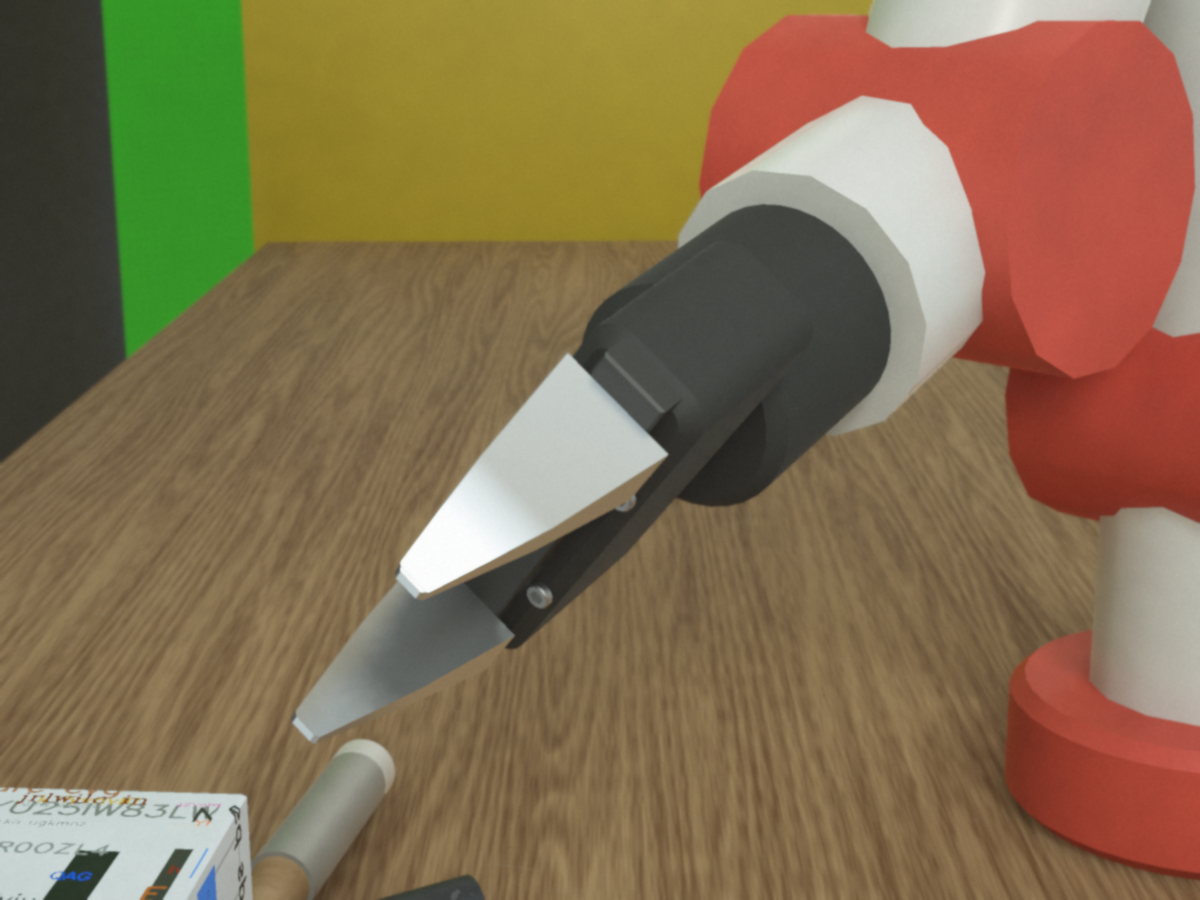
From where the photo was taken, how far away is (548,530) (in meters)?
0.284

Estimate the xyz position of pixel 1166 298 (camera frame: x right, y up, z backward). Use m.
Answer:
(0.140, 0.037, -0.459)

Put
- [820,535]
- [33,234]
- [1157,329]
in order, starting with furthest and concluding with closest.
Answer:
[33,234] → [820,535] → [1157,329]

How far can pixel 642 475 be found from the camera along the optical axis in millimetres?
294

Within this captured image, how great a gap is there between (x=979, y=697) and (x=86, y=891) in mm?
352

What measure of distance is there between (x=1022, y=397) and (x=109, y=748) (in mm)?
285

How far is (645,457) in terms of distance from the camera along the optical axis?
0.959ft

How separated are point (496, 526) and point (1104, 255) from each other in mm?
187

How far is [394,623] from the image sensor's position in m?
0.328

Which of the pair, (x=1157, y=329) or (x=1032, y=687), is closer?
(x=1157, y=329)

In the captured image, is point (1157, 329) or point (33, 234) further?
point (33, 234)

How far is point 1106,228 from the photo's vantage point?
407 mm

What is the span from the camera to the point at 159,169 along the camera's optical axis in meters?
3.049

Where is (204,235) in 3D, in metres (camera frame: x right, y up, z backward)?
(-0.665, 0.360, -3.121)

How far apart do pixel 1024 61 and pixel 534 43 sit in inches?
46.16

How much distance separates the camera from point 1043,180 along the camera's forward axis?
38.5cm

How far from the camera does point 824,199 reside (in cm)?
36.9

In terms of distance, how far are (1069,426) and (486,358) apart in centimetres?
65.0

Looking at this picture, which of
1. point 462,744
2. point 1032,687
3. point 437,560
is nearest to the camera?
point 437,560

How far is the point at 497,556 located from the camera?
10.99 inches

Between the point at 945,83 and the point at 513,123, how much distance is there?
1.168 m

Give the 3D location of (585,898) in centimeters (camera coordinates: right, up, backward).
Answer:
(-0.4, -11.2, -46.5)

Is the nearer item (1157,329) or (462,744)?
(1157,329)
